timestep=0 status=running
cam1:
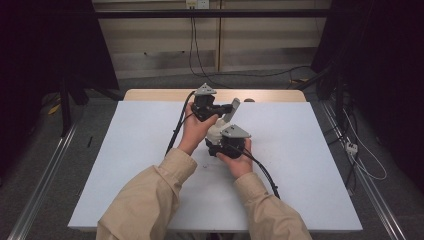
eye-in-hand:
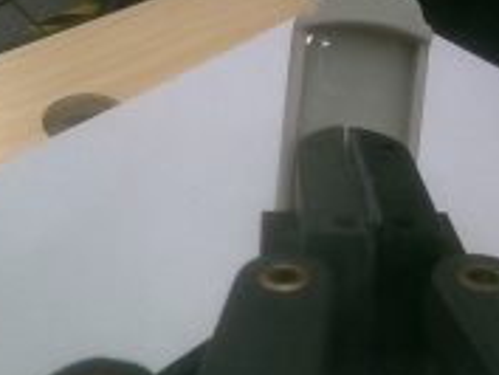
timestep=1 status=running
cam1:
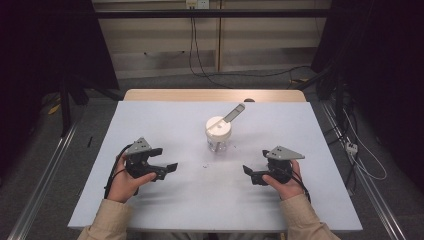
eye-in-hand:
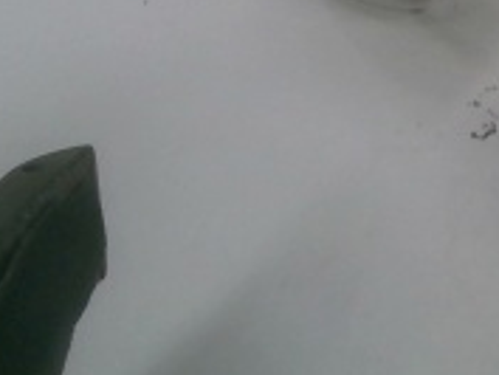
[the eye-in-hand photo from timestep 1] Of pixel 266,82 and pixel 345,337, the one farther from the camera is pixel 266,82.
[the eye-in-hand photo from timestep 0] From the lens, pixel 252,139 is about 34.2 cm away.
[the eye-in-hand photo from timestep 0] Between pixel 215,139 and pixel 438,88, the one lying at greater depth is pixel 438,88.
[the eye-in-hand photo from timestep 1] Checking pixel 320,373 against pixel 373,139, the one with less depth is pixel 320,373.
